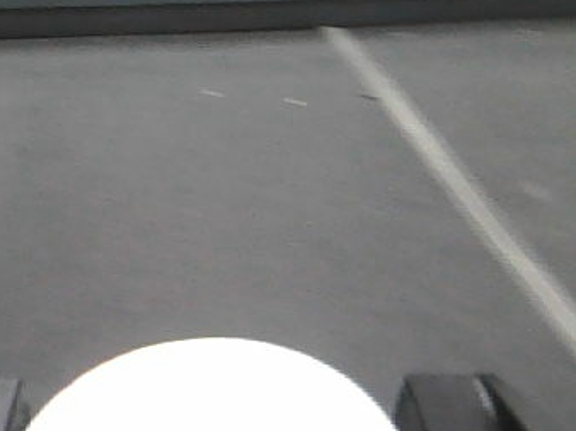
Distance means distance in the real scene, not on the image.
the spot at (111, 28)–the spot at (382, 362) distance: 66 centimetres.
the spot at (498, 404)–the spot at (564, 70) distance: 103 centimetres.
the spot at (171, 290)–the spot at (161, 409) distance: 54 centimetres.
more remote of the spot at (161, 409) and the spot at (345, 12): The spot at (345, 12).
